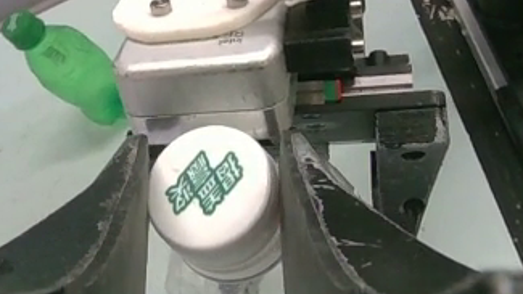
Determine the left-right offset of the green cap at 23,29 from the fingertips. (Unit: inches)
left 6.5 in
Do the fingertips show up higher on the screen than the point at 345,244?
yes
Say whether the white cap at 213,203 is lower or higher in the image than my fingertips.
lower
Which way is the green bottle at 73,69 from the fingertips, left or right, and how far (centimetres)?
left 13.6 cm
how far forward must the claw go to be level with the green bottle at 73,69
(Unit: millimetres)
283 mm
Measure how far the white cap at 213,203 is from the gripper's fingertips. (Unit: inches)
0.7 in
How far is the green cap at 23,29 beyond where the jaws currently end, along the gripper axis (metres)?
0.277 m
